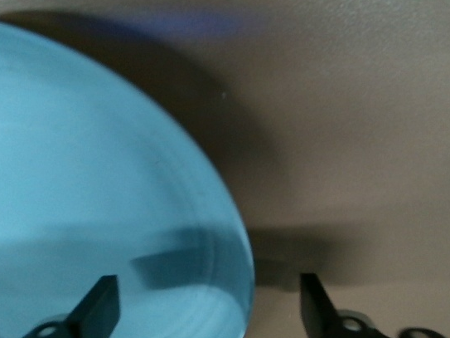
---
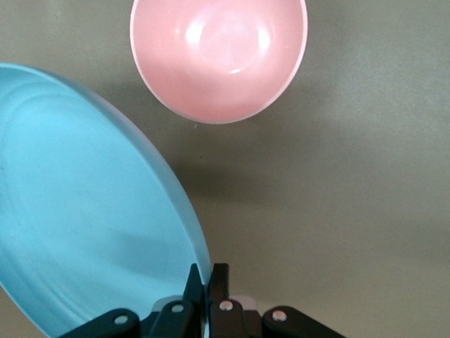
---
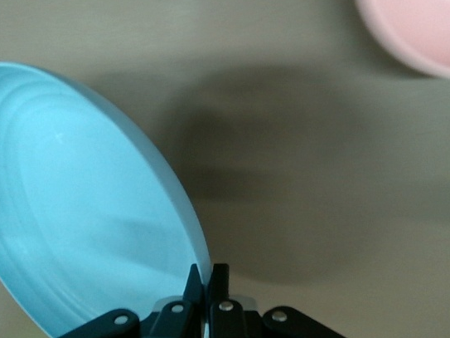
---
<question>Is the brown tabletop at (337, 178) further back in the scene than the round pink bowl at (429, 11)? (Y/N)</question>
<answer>Y</answer>
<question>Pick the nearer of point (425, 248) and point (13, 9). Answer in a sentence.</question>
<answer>That's point (425, 248).</answer>
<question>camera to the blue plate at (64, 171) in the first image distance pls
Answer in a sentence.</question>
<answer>It's about 13.5 centimetres away.</answer>
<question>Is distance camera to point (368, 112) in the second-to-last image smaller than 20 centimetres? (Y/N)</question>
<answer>N</answer>
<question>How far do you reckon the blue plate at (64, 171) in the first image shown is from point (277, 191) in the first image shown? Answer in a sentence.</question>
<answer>I'd say 8.9 centimetres.</answer>
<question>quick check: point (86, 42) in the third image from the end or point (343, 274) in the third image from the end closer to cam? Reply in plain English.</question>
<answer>Should be point (86, 42) in the third image from the end.</answer>
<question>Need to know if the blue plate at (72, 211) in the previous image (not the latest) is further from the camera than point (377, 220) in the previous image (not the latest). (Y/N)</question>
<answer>N</answer>
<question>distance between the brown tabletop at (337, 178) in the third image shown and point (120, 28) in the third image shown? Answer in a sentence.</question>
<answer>I'd say 22.7 centimetres.</answer>
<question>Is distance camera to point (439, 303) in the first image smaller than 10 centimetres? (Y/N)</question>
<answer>N</answer>
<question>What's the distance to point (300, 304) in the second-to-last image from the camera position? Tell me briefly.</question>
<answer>33.0 centimetres from the camera.</answer>
